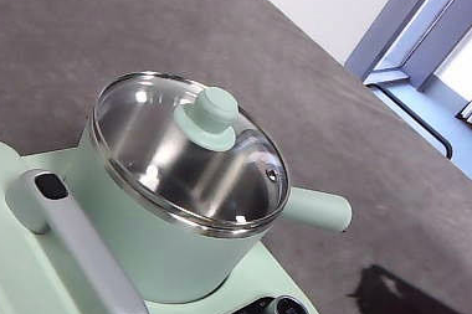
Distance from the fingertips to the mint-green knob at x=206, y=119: 10.6 inches.
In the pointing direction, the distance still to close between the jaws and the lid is 10.5 inches.
